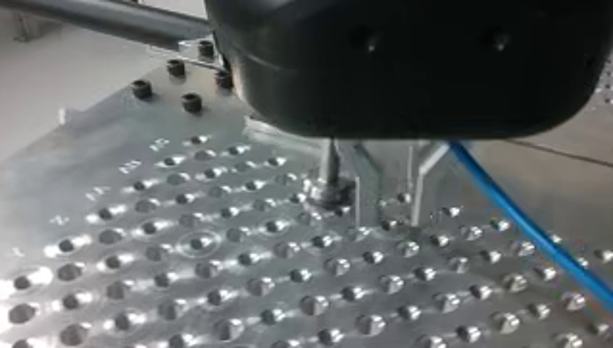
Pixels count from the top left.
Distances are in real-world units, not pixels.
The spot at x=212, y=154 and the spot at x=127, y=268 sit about 7.7 centimetres from each other.
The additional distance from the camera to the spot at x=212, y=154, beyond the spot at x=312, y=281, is 6.7 centimetres.
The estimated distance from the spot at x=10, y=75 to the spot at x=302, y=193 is 182.5 centimetres.
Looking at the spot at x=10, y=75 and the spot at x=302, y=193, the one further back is the spot at x=10, y=75.
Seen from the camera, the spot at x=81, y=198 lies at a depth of 23.8 centimetres.
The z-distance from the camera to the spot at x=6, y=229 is 22.2 centimetres.
